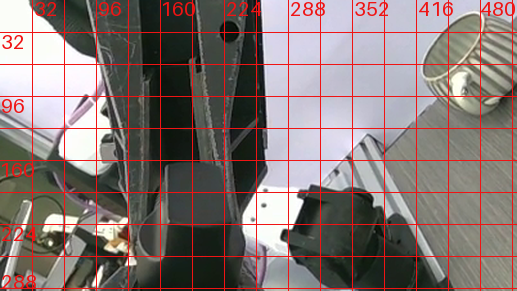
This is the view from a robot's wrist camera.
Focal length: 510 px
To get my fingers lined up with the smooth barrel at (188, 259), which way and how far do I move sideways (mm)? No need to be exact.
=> right 2
